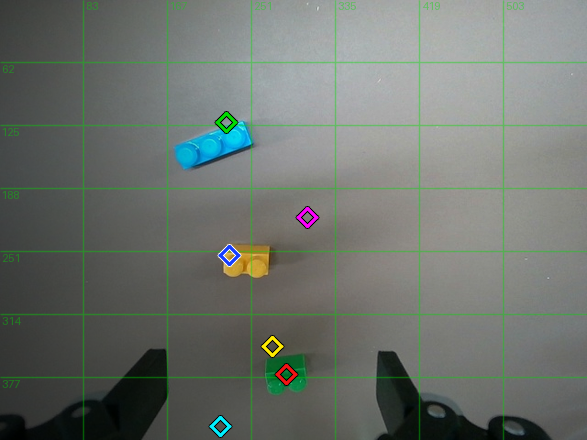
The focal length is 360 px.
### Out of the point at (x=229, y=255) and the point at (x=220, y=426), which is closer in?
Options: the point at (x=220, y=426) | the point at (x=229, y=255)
the point at (x=229, y=255)

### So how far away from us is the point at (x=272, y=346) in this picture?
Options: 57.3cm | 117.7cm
57.3cm

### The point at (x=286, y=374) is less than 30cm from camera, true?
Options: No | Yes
No

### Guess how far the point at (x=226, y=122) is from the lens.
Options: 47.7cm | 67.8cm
47.7cm

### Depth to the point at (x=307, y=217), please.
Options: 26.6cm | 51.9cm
51.9cm

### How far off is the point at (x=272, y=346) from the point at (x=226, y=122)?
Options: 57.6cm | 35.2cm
35.2cm

